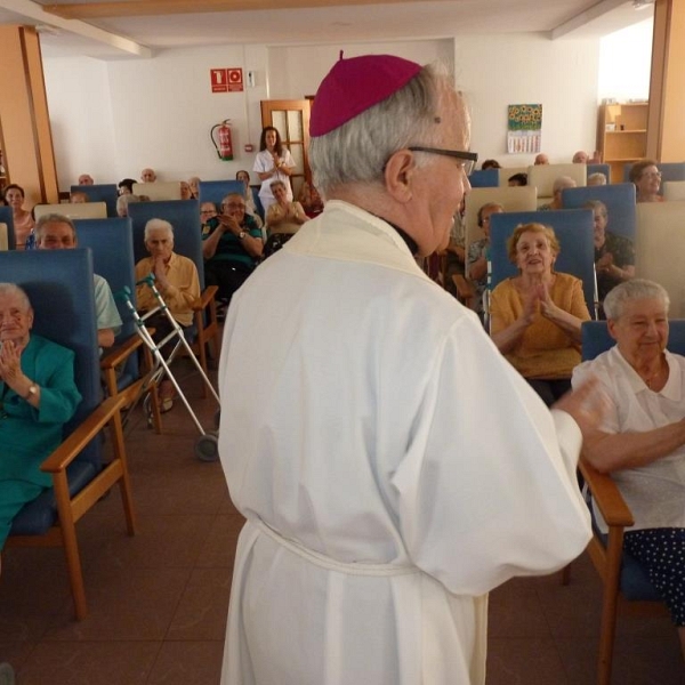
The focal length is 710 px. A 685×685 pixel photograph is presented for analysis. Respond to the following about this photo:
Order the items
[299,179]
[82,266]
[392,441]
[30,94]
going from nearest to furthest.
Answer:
[392,441], [82,266], [30,94], [299,179]

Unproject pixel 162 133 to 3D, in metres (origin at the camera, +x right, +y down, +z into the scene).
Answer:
(-2.50, -2.92, 9.95)

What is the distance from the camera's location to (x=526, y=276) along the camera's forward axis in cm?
281

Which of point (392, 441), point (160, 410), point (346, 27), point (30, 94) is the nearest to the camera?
point (392, 441)

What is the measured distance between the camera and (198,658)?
1962mm

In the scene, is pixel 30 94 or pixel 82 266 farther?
pixel 30 94

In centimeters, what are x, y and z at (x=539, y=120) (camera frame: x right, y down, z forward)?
(273, -308, 989)

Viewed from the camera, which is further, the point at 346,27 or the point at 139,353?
the point at 346,27

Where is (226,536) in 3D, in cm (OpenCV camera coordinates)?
(-42, 70, 257)

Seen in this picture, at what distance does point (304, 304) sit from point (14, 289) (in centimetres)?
174

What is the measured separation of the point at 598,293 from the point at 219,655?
2.58m

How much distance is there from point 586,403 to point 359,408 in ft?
1.30

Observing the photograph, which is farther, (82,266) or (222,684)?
(82,266)

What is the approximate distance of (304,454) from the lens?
2.76 feet

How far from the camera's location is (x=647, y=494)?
1812 mm

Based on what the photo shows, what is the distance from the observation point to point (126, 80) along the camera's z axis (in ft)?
32.2

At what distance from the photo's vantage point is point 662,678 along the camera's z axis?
6.02 feet

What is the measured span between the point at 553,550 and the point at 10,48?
7.01 metres

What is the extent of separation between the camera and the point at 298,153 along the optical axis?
9.98m

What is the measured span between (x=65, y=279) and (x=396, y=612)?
6.19 feet

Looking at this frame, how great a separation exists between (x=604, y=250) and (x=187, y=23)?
5652mm

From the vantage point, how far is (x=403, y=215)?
900mm

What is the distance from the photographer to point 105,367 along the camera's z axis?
2846mm
